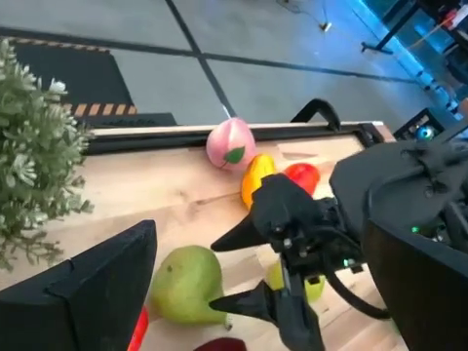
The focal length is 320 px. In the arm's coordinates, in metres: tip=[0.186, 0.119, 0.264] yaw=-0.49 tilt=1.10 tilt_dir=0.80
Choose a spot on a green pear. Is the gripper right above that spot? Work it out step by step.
Green pear: pixel (186, 286)
Where the gripper would land: below the picture
Offset right in the picture ≈ 0.060 m
Offset up in the picture ≈ 0.064 m
Picture right, in the arm's axes = (cos(yaw), sin(yaw)) = (cos(-0.49), sin(-0.49)) = (0.882, -0.471)
Picture up, in the arm's axes = (-sin(yaw), cos(yaw)) = (0.471, 0.882)
Move = offset right · picture right + offset up · picture up = 0.060 · (0.882, -0.471) + 0.064 · (0.471, 0.882) = (0.083, 0.028) m
New position = tip + move = (0.186, 0.119) + (0.083, 0.028) = (0.269, 0.147) m
Length of the move = √(0.083² + 0.028²) = 0.088 m
Lined up (within 0.02 m)? 0.088 ≥ 0.02, so no
